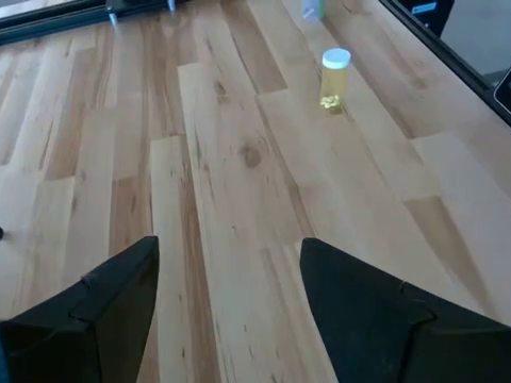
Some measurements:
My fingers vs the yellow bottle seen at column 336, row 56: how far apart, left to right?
right 12.2 cm
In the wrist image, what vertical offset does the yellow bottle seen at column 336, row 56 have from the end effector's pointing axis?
up 6.8 cm
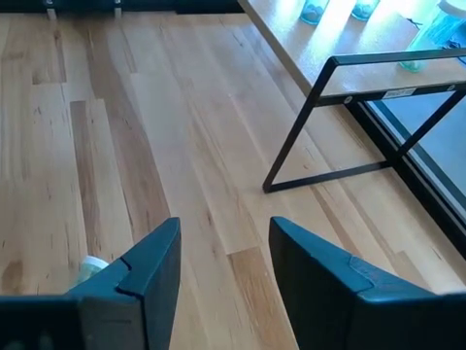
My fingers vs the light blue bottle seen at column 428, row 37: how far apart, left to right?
right 19.7 cm
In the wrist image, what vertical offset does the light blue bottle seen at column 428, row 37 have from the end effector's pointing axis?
up 7.3 cm
